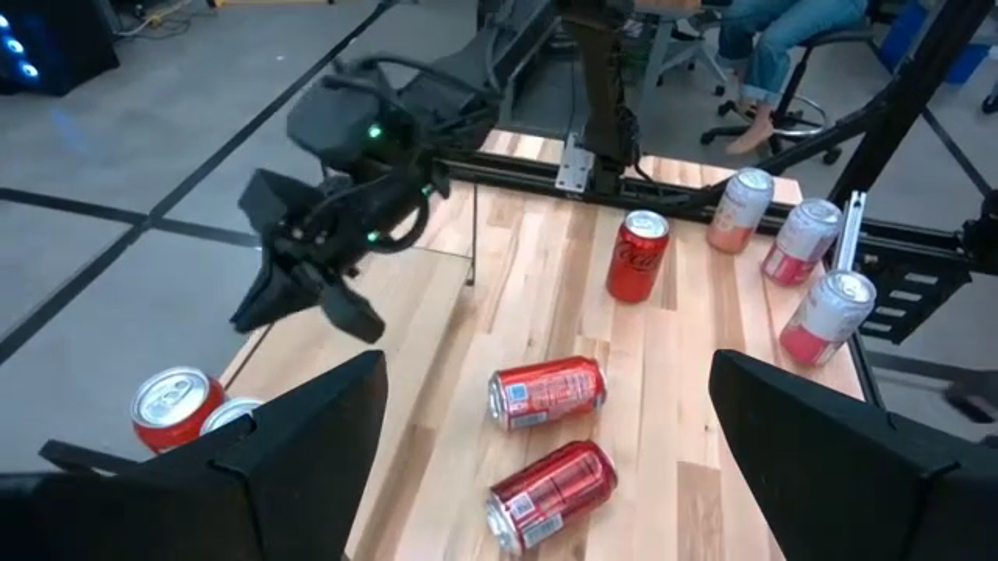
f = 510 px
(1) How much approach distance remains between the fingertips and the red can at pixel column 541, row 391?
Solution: ~36.3 centimeters
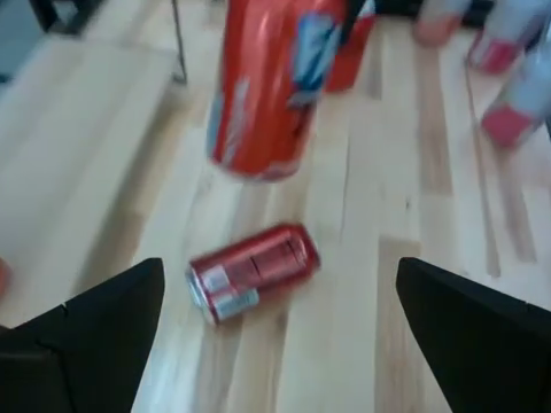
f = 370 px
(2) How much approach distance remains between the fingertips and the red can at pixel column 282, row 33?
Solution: ~11.7 centimeters
